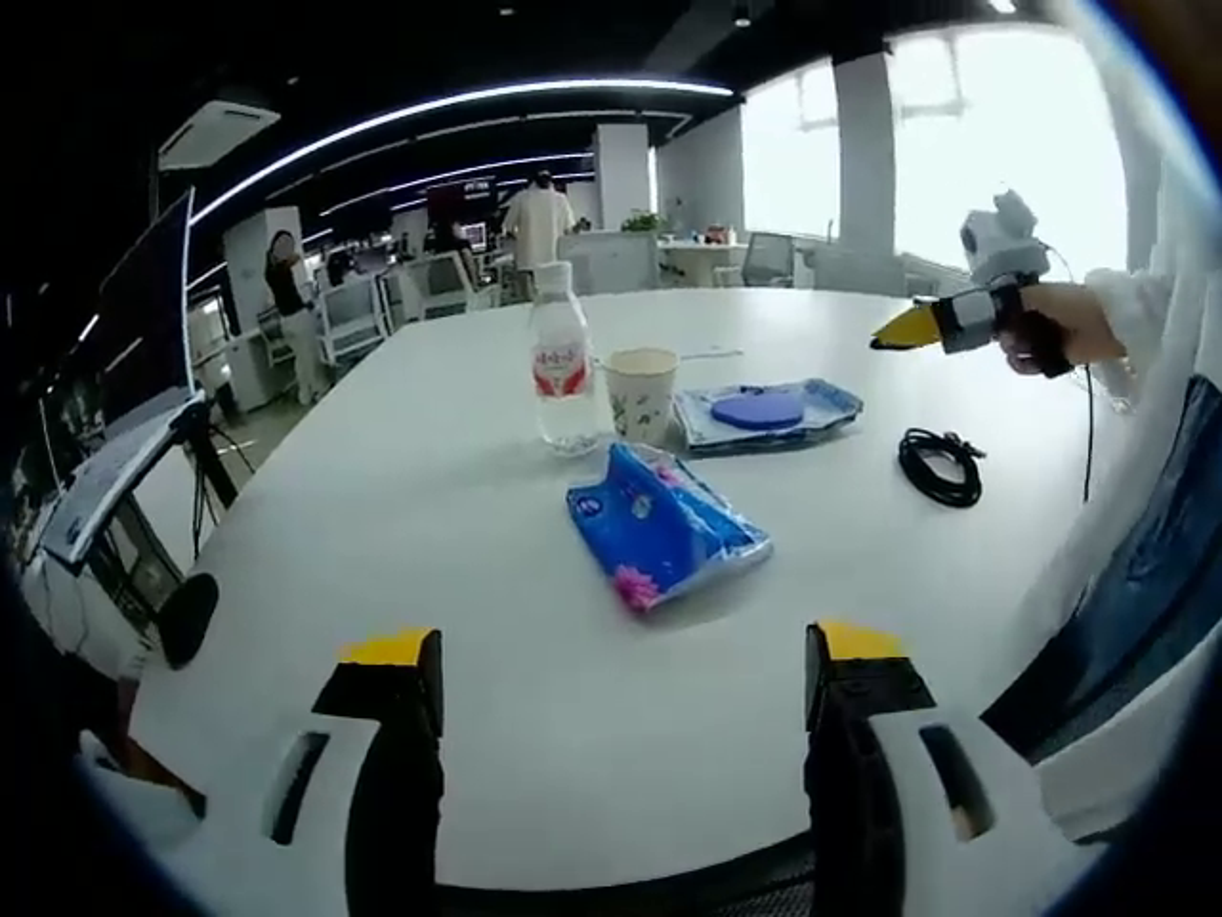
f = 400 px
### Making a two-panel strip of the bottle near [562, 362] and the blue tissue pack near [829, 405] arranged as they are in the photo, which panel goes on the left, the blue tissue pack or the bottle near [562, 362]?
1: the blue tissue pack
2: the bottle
2: the bottle

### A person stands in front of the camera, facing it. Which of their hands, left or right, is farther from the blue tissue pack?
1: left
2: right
2: right

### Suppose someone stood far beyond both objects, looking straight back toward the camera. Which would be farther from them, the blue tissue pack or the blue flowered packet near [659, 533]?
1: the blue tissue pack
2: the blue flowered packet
2: the blue flowered packet

